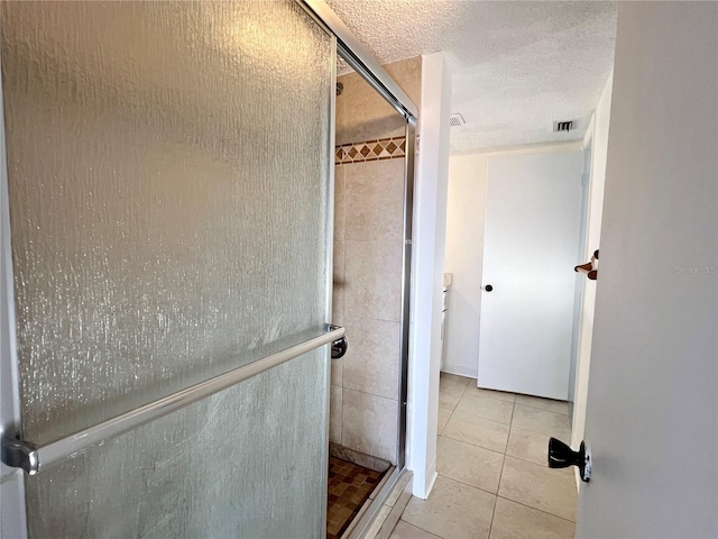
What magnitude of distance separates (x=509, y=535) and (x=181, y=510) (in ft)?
4.76

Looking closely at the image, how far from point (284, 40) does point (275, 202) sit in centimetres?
40

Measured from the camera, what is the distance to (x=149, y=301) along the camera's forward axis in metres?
0.56

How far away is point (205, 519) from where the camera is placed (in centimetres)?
68

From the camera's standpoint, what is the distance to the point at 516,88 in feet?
5.95

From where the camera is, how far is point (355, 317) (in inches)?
70.5

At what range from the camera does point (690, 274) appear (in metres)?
0.30

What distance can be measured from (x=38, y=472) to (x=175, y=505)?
28 centimetres

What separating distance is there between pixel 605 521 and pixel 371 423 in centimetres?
134

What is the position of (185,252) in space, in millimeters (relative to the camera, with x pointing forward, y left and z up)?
(610, 321, 32)

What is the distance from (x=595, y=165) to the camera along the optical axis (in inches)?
73.5

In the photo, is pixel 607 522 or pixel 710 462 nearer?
pixel 710 462

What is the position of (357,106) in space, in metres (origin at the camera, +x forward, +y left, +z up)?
(1.75, 0.01, 0.87)

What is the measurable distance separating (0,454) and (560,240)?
302 cm

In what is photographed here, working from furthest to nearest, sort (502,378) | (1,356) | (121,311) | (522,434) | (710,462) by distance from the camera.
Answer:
(502,378), (522,434), (121,311), (1,356), (710,462)

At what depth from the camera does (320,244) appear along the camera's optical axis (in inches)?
37.9

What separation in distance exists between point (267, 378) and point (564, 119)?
2.50 m

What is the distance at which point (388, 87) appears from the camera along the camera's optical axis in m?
1.34

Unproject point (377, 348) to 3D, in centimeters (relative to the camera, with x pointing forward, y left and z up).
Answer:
(173, -10, -42)

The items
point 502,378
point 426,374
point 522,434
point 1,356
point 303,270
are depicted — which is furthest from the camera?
point 502,378

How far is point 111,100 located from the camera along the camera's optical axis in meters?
0.50

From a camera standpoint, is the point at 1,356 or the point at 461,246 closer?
the point at 1,356

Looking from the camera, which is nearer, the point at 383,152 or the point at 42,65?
the point at 42,65
